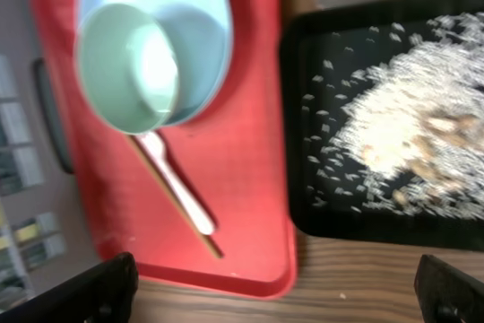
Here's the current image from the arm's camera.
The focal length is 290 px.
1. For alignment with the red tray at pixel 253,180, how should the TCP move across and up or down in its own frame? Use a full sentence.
Move the gripper 2.6 centimeters to the left and 7.7 centimeters down.
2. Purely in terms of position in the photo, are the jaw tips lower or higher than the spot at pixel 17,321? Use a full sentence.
The jaw tips are higher in the photo.
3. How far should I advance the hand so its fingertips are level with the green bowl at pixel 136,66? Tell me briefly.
25.9 centimeters along the approach axis.
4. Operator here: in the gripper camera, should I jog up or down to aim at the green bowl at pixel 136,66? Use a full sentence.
Go up to aim at the green bowl at pixel 136,66.
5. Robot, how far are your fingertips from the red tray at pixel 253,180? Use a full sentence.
The fingertips are 21.8 centimeters from the red tray at pixel 253,180.
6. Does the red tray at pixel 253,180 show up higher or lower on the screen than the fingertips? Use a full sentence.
The red tray at pixel 253,180 is higher in the frame.
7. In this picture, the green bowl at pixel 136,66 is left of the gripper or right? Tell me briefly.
I'm going with left.
